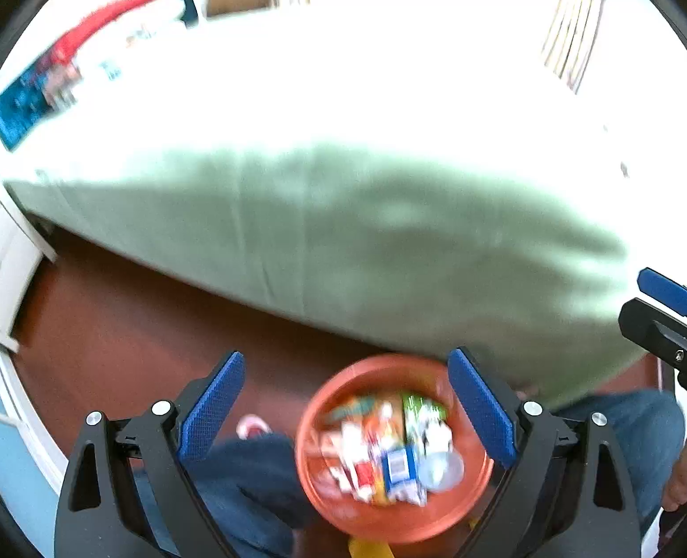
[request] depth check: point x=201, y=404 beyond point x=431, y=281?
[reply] No.
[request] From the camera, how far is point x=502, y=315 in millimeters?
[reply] 190 mm from the camera.
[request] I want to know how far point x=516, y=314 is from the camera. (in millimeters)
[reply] 183 mm from the camera.
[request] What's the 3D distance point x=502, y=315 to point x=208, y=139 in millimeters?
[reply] About 261 mm, straight-line.
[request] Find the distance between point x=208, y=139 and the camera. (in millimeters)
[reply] The camera is 160 mm from point x=208, y=139.
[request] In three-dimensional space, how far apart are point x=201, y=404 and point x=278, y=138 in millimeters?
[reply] Looks like 150 mm.
